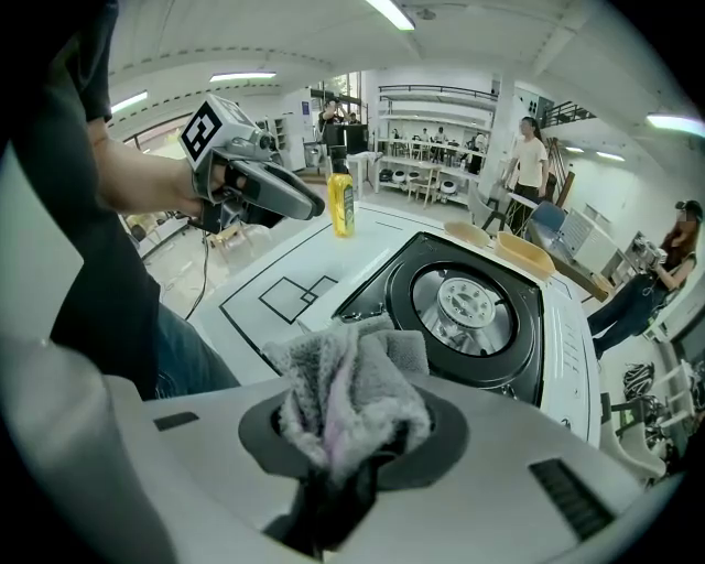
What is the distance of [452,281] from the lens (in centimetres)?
18.6

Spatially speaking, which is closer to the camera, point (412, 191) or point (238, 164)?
point (238, 164)

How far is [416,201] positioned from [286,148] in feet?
12.884

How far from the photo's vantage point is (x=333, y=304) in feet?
0.564

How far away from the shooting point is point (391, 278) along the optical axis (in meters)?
0.195

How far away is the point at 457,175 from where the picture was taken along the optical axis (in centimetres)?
226.2

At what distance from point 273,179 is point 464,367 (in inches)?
9.89

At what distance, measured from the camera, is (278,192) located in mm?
143

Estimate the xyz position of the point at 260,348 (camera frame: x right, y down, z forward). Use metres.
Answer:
(-0.144, 0.097, 0.225)

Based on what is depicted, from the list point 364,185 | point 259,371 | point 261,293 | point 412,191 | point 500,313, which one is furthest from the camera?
point 364,185

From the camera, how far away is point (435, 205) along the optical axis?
2.694 meters

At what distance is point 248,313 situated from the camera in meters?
0.269

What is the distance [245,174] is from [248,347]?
0.772 ft

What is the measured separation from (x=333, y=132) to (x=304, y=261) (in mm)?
2851

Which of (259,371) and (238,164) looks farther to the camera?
(259,371)

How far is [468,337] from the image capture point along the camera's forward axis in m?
0.150

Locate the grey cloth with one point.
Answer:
(346, 386)

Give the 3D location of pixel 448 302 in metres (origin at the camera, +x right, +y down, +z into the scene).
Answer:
(0.103, 0.019, 0.171)
